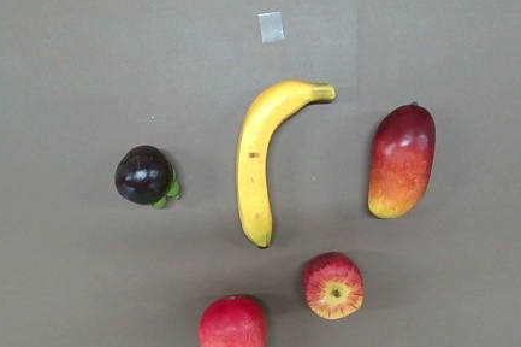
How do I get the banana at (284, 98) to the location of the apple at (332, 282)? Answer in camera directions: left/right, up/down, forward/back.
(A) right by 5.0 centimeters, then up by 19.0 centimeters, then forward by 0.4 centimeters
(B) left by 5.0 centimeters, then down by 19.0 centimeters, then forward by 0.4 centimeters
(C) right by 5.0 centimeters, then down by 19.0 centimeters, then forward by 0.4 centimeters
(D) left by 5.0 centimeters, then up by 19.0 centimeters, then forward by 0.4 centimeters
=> C
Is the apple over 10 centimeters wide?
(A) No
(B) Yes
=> A
